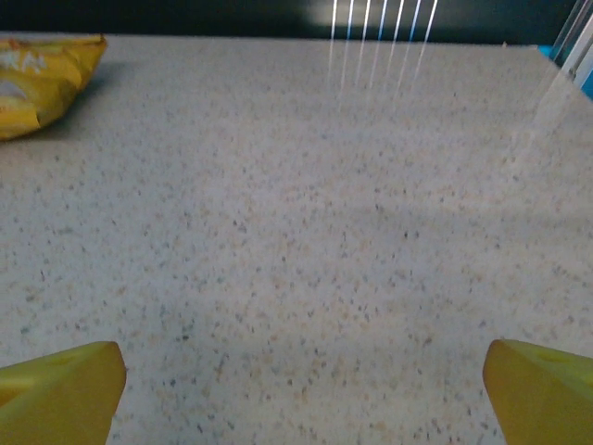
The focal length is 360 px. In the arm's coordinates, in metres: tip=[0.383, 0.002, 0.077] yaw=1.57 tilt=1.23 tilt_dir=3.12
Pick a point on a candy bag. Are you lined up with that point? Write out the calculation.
Candy bag: pixel (44, 74)
Going straight down, the gripper lands at: (296, 433)
Gap right in the picture ≈ -0.188 m
Gap up in the picture ≈ 0.225 m
Picture right, in the arm's axes = (cos(yaw), sin(yaw)) = (cos(1.57), sin(1.57)) = (0.001, 1.000)
Picture up, in the arm's axes = (-sin(yaw), cos(yaw)) = (-1.000, 0.001)
Move = gap right × picture right + gap up × picture up = -0.188 × (0.001, 1.000) + 0.225 × (-1.000, 0.001) = (-0.225, -0.188) m
Target = tip + move = (0.383, 0.002) + (-0.225, -0.188) = (0.158, -0.186) m
Distance to move = √((-0.225)² + (-0.188)²) = 0.293 m
Lined up (within 0.02 m)? 0.293 ≥ 0.02, so no
